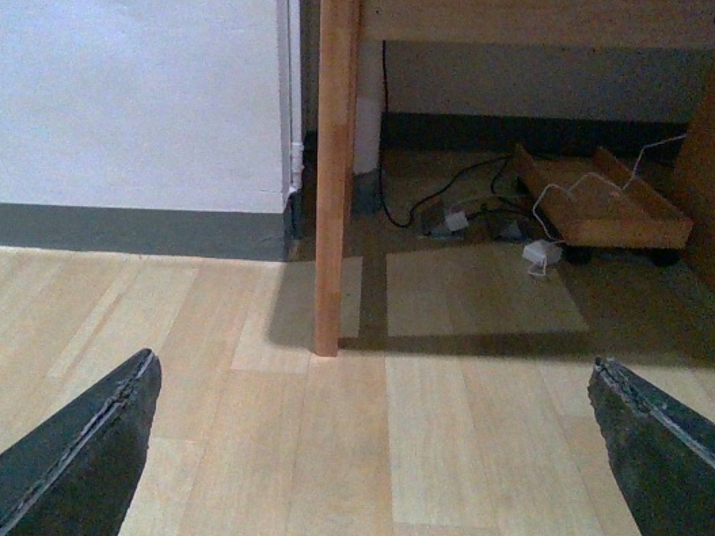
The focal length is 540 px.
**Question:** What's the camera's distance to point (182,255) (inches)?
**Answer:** approx. 42.1 inches

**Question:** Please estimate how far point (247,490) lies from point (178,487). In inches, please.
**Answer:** approx. 3.3 inches

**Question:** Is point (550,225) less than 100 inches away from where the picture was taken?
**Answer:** yep

